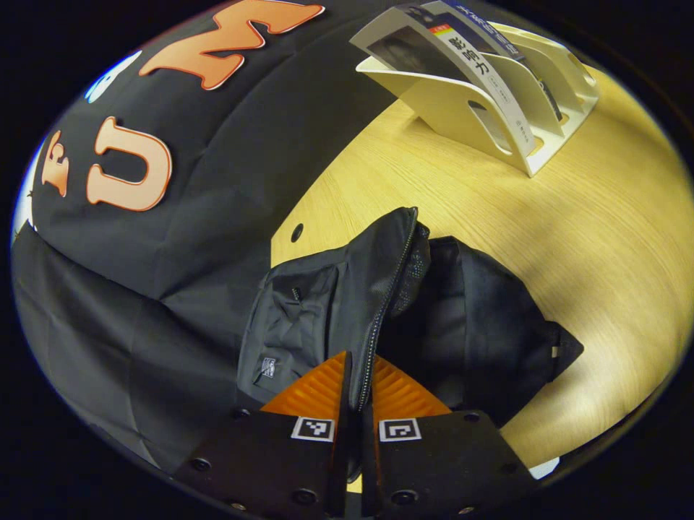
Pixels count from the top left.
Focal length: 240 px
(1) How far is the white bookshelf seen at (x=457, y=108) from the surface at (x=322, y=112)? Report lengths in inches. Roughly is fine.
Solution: 16
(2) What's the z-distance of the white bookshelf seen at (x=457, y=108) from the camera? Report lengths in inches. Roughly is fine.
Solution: 7
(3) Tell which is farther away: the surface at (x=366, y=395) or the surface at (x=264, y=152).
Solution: surface at (x=264, y=152)
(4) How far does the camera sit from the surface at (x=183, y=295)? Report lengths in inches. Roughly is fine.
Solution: 30
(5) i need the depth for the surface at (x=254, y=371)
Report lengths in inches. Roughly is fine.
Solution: 12
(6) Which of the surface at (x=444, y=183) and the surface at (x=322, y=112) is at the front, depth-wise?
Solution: surface at (x=444, y=183)
